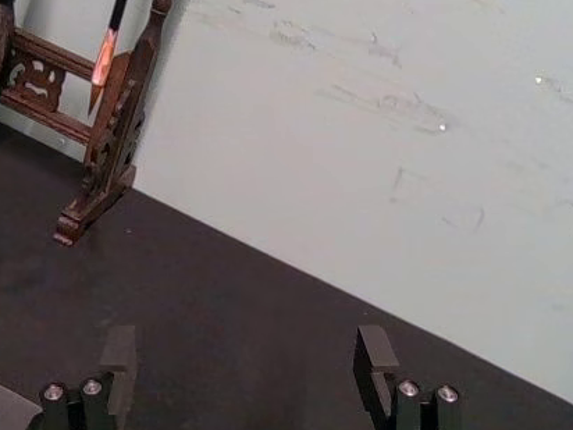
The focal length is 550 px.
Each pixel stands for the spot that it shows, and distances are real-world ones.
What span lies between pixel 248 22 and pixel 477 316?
27.3 centimetres

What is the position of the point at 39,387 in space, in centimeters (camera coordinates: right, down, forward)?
(-12.0, 8.4, 26.0)

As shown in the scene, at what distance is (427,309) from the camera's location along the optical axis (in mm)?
437

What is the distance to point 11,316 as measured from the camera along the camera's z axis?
0.28m

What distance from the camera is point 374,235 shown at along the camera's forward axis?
0.42 meters

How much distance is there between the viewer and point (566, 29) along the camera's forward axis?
1.117 feet

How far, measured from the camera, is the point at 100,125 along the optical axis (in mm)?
356

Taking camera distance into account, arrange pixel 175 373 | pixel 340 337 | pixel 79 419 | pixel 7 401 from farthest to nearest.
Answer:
pixel 340 337 → pixel 175 373 → pixel 7 401 → pixel 79 419

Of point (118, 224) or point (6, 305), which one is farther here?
point (118, 224)

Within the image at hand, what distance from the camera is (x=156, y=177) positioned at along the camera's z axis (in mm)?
433

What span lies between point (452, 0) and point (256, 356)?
251 mm

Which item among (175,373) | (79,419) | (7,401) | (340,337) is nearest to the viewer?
(79,419)

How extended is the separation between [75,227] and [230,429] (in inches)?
6.25

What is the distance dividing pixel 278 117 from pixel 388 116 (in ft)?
0.25

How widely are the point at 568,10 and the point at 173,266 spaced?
29.5 cm

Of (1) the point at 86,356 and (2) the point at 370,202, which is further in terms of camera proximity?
(2) the point at 370,202

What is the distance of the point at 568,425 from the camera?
42.2 centimetres

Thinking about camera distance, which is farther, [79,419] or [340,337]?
[340,337]

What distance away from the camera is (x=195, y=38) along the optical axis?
0.38 meters

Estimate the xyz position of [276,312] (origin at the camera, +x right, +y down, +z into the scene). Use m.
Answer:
(-0.008, 0.067, 0.386)

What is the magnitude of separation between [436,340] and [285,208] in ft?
0.50

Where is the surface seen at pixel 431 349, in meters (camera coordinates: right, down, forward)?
(0.105, 0.099, 0.427)

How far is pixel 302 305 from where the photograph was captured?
405 millimetres
